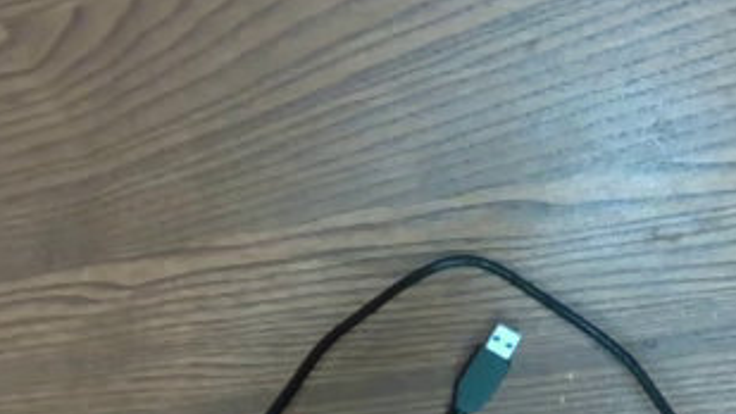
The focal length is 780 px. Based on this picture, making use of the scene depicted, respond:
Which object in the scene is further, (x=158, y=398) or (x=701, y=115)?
(x=158, y=398)

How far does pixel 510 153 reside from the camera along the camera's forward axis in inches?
13.19

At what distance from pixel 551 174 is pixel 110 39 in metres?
0.212

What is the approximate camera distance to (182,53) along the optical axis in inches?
14.38

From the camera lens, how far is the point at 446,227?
0.338m

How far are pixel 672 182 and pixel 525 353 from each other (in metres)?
0.095

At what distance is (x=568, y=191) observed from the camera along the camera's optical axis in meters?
0.330

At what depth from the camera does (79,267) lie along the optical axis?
1.212ft

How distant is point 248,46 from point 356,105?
0.057 m

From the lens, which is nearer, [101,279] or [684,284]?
[684,284]

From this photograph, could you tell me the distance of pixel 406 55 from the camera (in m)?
0.346

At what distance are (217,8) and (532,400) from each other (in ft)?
0.740

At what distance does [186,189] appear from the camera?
36.1 cm

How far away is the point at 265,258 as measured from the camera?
0.353 meters

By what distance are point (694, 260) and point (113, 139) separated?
10.47 inches

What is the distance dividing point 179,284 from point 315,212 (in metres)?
0.072

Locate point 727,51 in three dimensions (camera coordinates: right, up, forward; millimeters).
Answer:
(149, 64, 321)

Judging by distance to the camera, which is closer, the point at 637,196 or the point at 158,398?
the point at 637,196

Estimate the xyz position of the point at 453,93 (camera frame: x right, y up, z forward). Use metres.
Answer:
(0.038, 0.049, 0.341)

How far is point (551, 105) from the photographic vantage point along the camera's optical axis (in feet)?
1.092

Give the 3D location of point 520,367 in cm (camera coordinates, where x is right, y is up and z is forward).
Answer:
(6.6, -7.0, 32.9)
